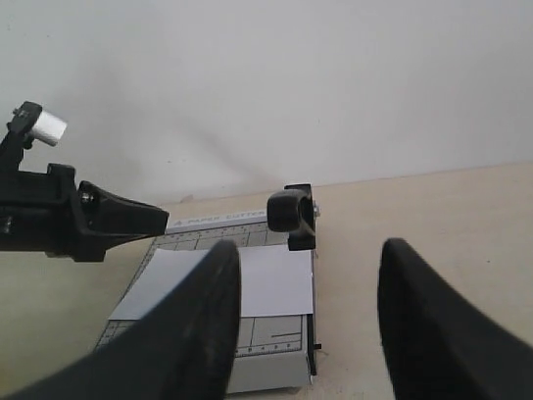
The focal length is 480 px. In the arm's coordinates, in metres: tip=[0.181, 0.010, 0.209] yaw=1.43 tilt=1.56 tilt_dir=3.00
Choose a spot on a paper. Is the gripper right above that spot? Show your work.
Paper: pixel (277, 282)
Spot straight below the gripper: below the picture
Error right in the picture ≈ -0.056 m
Error up in the picture ≈ 0.274 m
Picture right, in the arm's axes = (cos(yaw), sin(yaw)) = (cos(1.43), sin(1.43)) = (0.140, 0.990)
Picture up, in the arm's axes = (-sin(yaw), cos(yaw)) = (-0.990, 0.140)
Move = error right × picture right + error up × picture up = -0.056 × (0.140, 0.990) + 0.274 × (-0.990, 0.140) = (-0.279, -0.017) m
Goal = tip + move = (0.181, 0.010) + (-0.279, -0.017) = (-0.098, -0.007) m
Distance to move = √((-0.279)² + (-0.017)²) = 0.280 m
Lined up (within 0.02 m)? 0.280 ≥ 0.02, so no
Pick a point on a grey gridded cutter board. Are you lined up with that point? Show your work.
Grey gridded cutter board: pixel (272, 345)
Spot straight below the gripper: below the picture
Error right in the picture ≈ -0.055 m
Error up in the picture ≈ 0.195 m
Picture right, in the arm's axes = (cos(yaw), sin(yaw)) = (cos(1.43), sin(1.43)) = (0.140, 0.990)
Picture up, in the arm's axes = (-sin(yaw), cos(yaw)) = (-0.990, 0.140)
Move = error right × picture right + error up × picture up = -0.055 × (0.140, 0.990) + 0.195 × (-0.990, 0.140) = (-0.201, -0.027) m
Goal = tip + move = (0.181, 0.010) + (-0.201, -0.027) = (-0.020, -0.017) m
Distance to move = √((-0.201)² + (-0.027)²) = 0.203 m
Lined up (within 0.02 m)? 0.203 ≥ 0.02, so no
